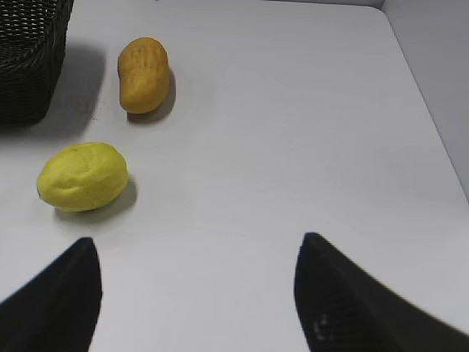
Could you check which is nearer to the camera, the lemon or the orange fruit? the lemon
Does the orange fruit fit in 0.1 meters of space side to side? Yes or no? yes
